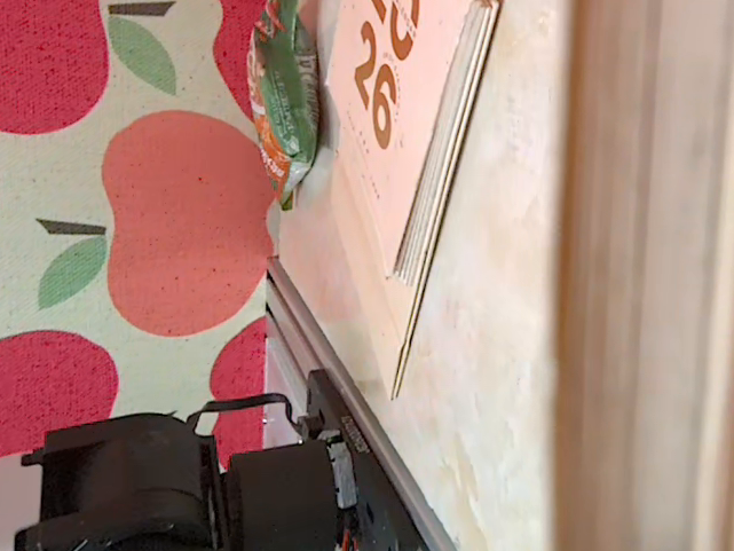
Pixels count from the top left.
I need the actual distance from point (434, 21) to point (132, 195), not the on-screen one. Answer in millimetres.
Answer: around 470 mm
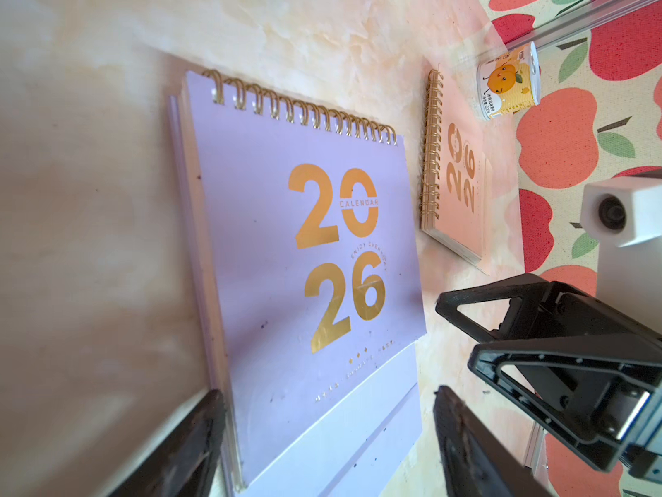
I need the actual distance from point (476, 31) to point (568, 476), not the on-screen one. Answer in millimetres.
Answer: around 877 mm
